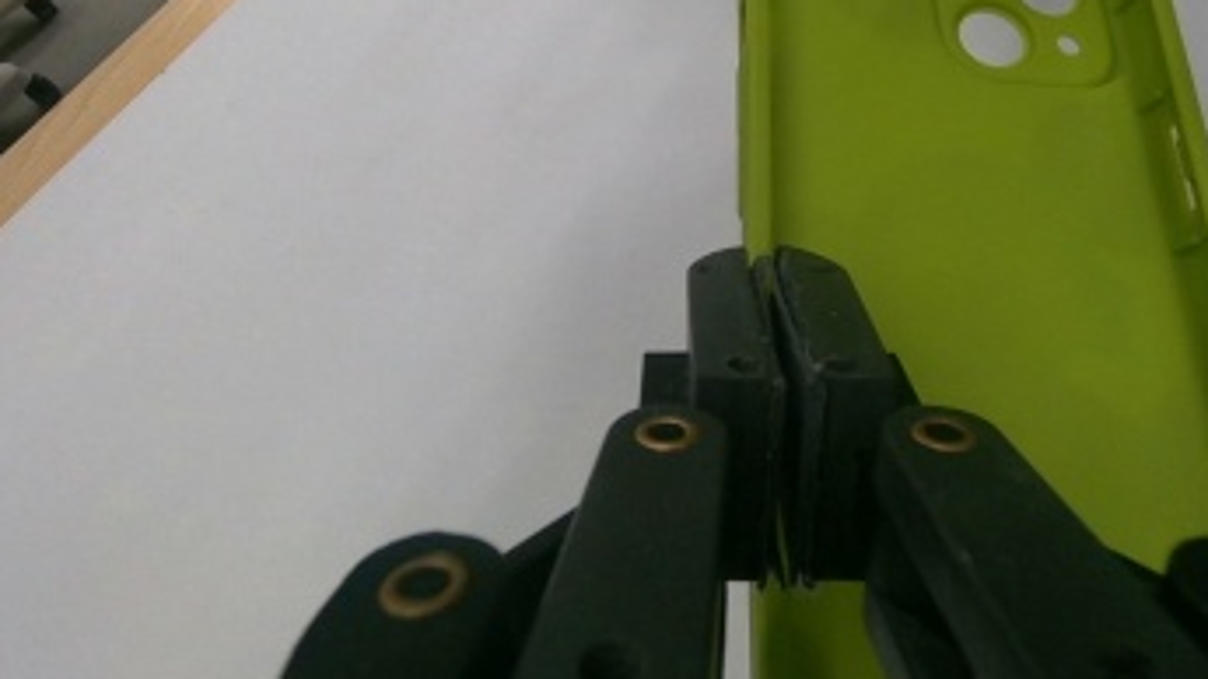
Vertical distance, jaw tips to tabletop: 9.5 centimetres
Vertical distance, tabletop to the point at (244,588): 0.0 centimetres
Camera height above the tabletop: 19.6 centimetres
